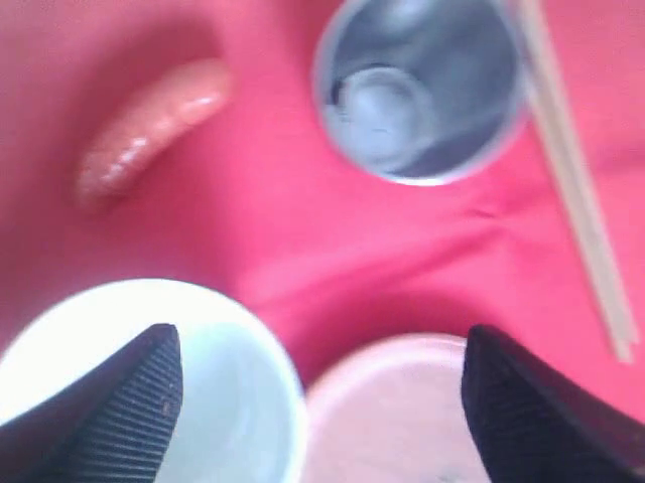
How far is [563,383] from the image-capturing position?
0.294 feet

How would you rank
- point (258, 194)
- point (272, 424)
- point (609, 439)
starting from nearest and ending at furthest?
point (609, 439), point (272, 424), point (258, 194)

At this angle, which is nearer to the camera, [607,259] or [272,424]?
[272,424]

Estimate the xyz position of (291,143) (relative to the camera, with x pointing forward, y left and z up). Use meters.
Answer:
(0.253, 0.015, 0.040)

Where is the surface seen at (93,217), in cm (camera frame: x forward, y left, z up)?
(24.5, 11.1, 0.2)

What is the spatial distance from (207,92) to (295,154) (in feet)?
0.174

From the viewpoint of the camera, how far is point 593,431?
7.4 cm

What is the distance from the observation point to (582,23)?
0.858 feet

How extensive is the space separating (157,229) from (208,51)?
0.092 metres

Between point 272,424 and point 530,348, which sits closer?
point 272,424

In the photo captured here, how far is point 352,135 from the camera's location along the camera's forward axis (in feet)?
0.839

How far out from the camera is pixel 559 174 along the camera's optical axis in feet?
0.867

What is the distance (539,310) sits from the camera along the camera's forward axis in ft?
0.870

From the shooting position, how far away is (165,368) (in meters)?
0.107

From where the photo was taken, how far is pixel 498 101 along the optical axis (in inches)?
7.59

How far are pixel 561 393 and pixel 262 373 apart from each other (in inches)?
6.33

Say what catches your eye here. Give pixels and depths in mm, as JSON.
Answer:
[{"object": "pink sausage-like food", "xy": [152, 125], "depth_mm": 226}]

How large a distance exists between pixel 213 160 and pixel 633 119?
22.1 cm
